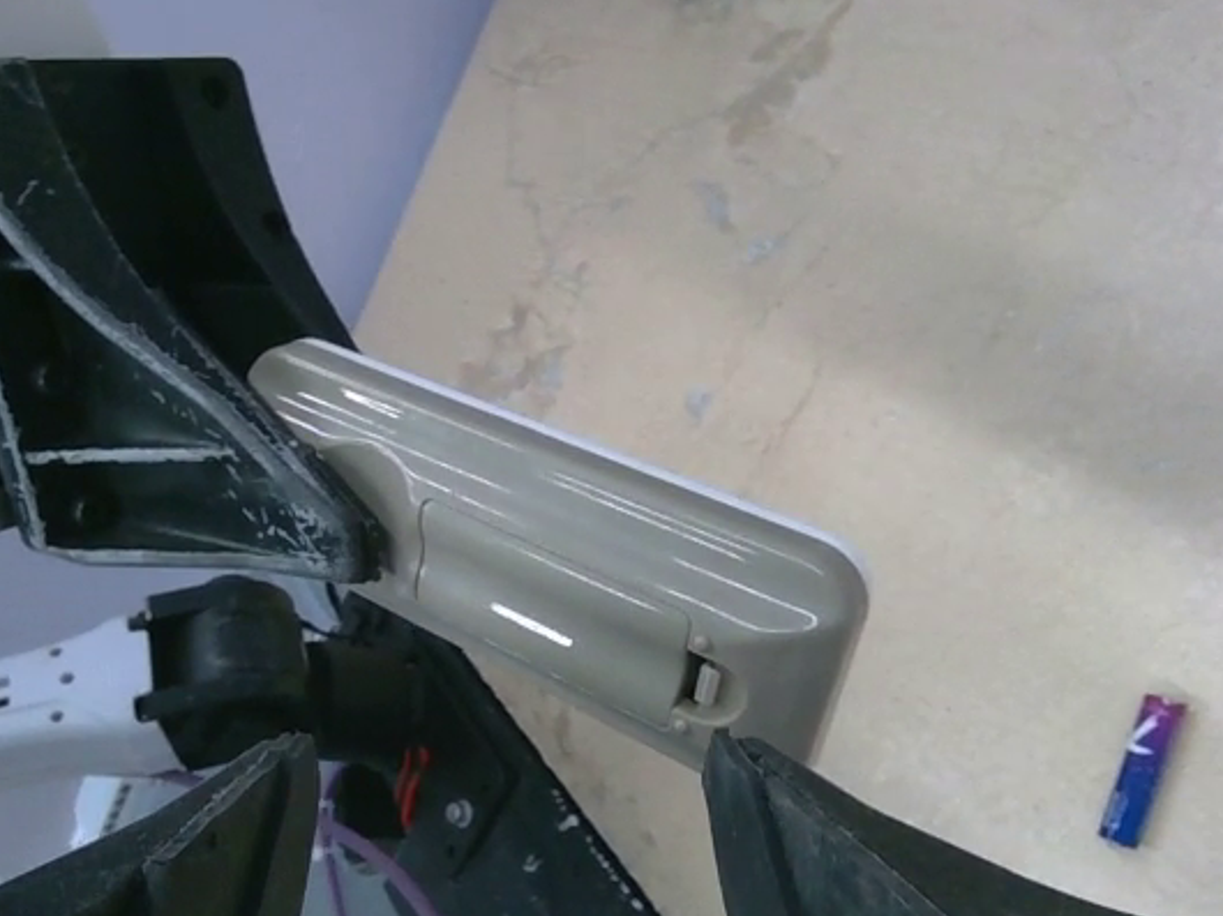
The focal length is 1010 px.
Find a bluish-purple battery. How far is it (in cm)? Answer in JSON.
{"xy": [1164, 714], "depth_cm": 27.3}
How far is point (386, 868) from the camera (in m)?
0.453
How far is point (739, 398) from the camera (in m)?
0.423
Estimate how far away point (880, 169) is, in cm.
38.9
